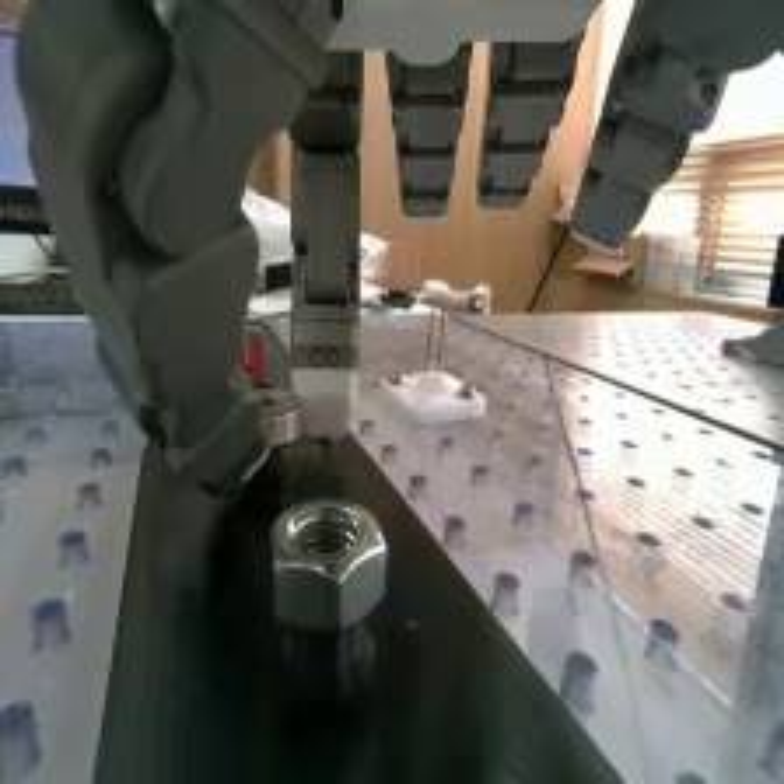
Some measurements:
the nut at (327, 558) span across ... 0.017 m
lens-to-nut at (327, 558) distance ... 0.074 m
